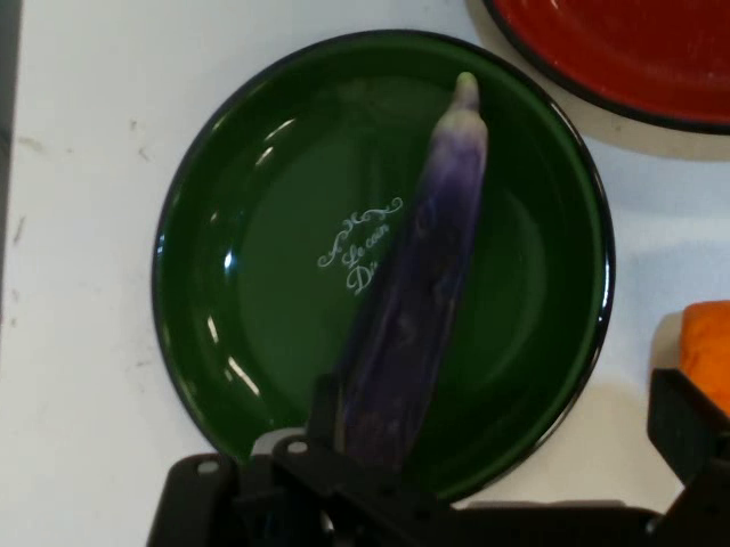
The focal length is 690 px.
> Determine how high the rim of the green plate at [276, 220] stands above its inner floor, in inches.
1.1 in.
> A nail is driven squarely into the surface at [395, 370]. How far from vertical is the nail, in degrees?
30 degrees.
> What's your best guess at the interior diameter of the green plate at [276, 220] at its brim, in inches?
8.3 in.
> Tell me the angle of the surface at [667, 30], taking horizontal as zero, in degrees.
4 degrees.
